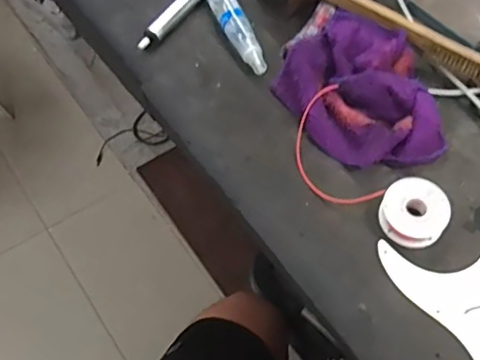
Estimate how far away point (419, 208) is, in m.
0.505
